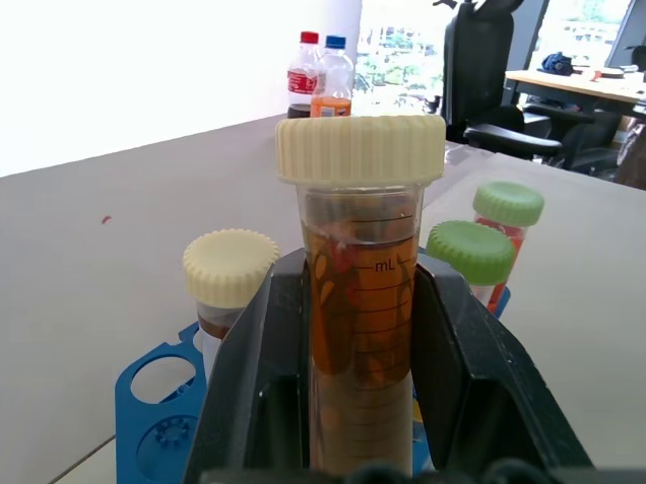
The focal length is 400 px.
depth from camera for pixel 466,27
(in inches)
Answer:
42.2
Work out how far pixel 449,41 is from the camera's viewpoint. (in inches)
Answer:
41.6
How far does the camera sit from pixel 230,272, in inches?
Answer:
5.5
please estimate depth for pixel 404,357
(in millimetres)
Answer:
85
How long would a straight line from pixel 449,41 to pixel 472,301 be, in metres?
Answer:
1.168
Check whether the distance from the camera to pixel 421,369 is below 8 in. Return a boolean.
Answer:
True
